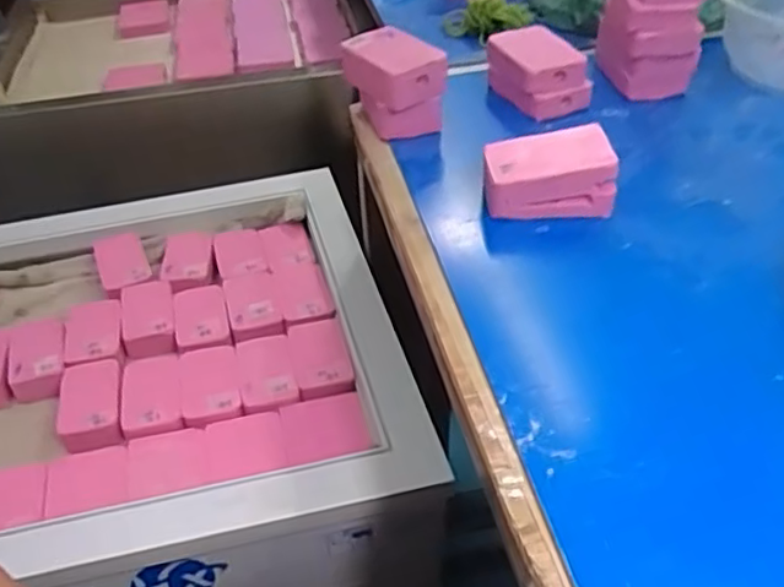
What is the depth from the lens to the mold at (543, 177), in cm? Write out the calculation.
Edges: (483, 171), (618, 171)
True size parallel to the image plane ~ 8.1 cm
Apparent size = 618 - 483 = 135 px
Focal length ~ 740 px
Distance = focal length * true size / apparent size = 740 * 8.1 / 135 = 44.4 cm
